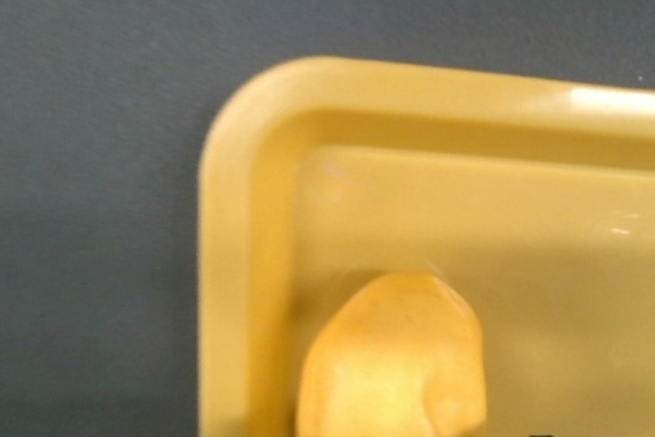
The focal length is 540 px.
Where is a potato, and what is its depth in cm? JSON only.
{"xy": [394, 416], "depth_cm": 15.8}
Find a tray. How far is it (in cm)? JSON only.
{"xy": [625, 252], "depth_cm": 20.0}
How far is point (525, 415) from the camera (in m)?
0.21
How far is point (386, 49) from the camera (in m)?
0.18
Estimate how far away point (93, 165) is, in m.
0.18
